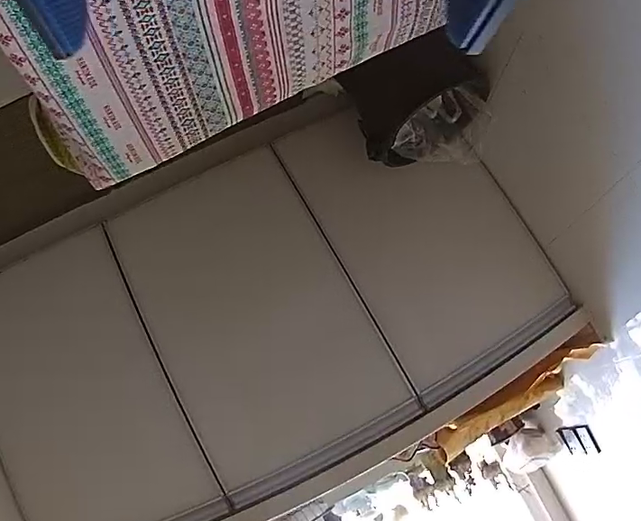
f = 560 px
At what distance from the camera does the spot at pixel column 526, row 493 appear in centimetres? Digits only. 161.0
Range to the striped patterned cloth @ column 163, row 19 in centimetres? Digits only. 43.7
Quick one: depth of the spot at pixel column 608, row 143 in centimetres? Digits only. 81.8
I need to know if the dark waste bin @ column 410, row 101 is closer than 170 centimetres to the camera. yes
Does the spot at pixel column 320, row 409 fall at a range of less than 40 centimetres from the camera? no
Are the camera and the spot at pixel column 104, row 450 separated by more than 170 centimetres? no
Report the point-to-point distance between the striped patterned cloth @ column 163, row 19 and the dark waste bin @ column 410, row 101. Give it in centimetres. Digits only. 58.5
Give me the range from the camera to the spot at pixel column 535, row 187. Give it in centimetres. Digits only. 106.5
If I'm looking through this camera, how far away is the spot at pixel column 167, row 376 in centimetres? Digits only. 102.3
